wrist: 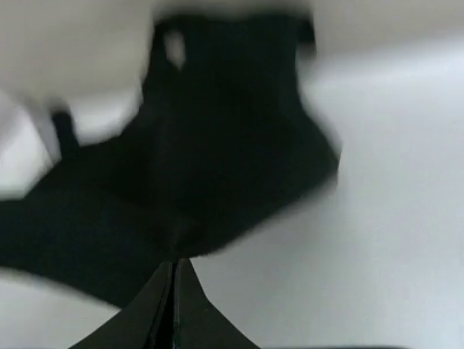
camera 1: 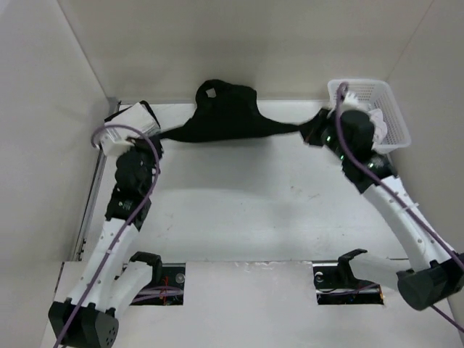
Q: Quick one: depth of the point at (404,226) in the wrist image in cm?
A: Around 48.2 cm
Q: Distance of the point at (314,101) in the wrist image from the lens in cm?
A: Around 60.9 cm
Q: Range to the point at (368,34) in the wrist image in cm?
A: Around 60.0 cm
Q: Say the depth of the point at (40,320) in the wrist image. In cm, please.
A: Around 63.5 cm
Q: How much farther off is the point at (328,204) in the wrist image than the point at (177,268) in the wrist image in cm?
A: Around 39.4 cm
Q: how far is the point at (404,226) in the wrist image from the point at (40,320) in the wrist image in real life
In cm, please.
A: Around 51.4 cm
